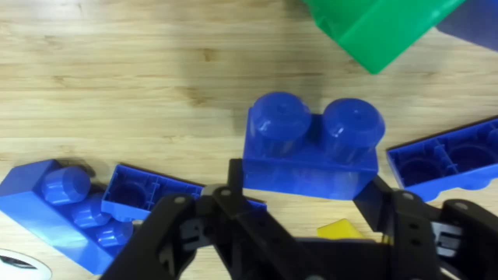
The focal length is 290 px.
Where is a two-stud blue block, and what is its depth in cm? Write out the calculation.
Position in the image: (311, 152)
Opposite edges: (245, 137), (376, 152)
Apparent size = √((376 − 245)² + (152 − 137)²) = 132 px
Physical size ≈ 6.3 cm
Distance = focal length × physical size / apparent size = 290 × 6.3 / 132 = 13.8 cm
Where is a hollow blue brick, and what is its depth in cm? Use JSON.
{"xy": [448, 159], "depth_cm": 18.8}
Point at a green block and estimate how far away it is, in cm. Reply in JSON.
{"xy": [389, 35], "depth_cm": 8.8}
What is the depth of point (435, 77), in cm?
17.0
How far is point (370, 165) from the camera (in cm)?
13.1
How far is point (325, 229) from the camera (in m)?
0.281
